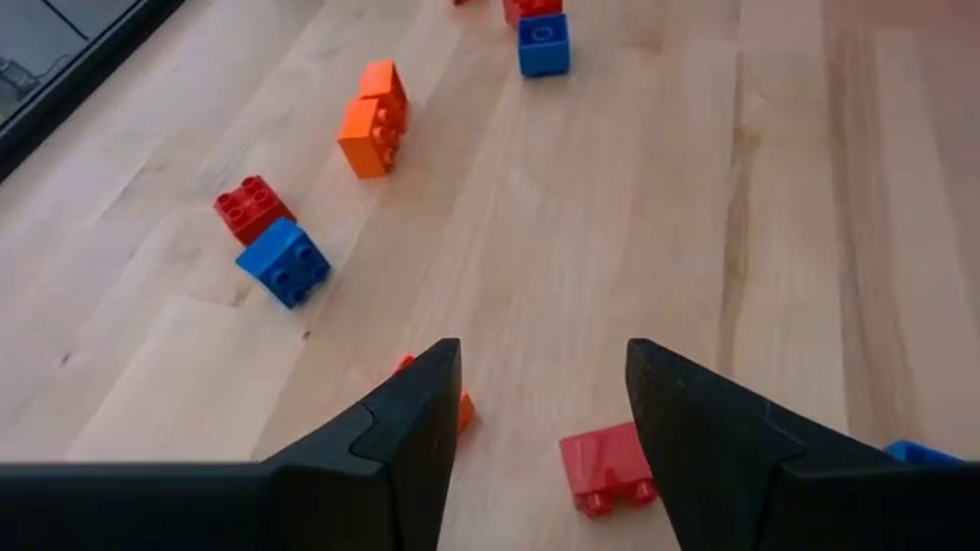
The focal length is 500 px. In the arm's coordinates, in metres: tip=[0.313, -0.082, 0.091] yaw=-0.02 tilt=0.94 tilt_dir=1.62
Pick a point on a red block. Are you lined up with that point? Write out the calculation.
Red block: pixel (610, 469)
Where the gripper would land if lowered straight down: (548, 473)
Error right in the image: about 0.021 m
Error up in the image: about -0.006 m
Image right, in the arm's axes = (cos(yaw), sin(yaw)) = (cos(-0.02), sin(-0.02)) = (1.000, -0.020)
Image up, in the arm's axes = (-sin(yaw), cos(yaw)) = (0.020, 1.000)
Move = error right * image right + error up * image up = 0.021 * (1.000, -0.020) + (-0.006) * (0.020, 1.000) = (0.021, -0.006) m
New position = tip + move = (0.313, -0.082) + (0.021, -0.006) = (0.334, -0.088) m
Distance to move = sqrt(0.021^2 + (-0.006)^2) = 0.022 m
Lined up (within 0.02 m)? 0.022 >= 0.02, so no
